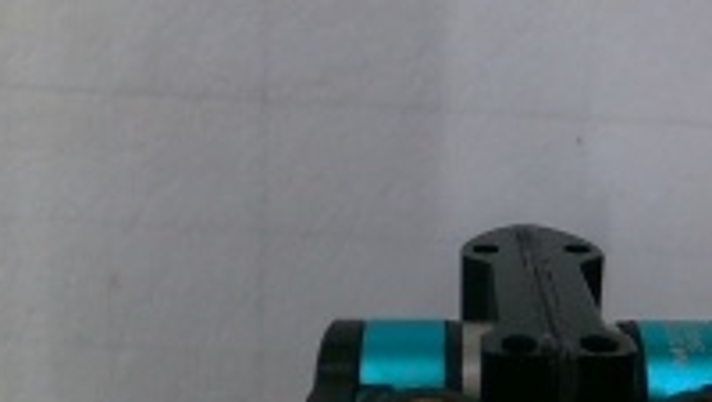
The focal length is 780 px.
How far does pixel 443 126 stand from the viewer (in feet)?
0.384

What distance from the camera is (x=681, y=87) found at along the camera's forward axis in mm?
112

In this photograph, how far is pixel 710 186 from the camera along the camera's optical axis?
0.113m

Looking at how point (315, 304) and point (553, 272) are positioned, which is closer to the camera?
point (553, 272)

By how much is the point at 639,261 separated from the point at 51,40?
0.311ft

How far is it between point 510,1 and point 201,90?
1.89 inches

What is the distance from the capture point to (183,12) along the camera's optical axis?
120mm

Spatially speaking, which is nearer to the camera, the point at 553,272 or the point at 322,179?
the point at 553,272

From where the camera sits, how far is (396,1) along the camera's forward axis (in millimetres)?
116

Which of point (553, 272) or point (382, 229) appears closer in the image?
point (553, 272)

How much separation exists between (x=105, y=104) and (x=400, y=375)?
0.071m

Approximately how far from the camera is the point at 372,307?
0.121 m

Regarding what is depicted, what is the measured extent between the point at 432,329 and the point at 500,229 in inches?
1.42

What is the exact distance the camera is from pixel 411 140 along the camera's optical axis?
0.118 meters

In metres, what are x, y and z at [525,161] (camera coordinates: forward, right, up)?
(0.116, 0.026, 0.006)

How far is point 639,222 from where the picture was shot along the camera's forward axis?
11.5 centimetres

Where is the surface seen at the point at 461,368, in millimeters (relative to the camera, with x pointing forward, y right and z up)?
(75, 11, -17)

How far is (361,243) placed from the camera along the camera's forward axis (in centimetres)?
12.0

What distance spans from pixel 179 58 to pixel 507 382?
0.075 metres

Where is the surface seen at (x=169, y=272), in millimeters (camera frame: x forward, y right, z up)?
(124, -29, -11)
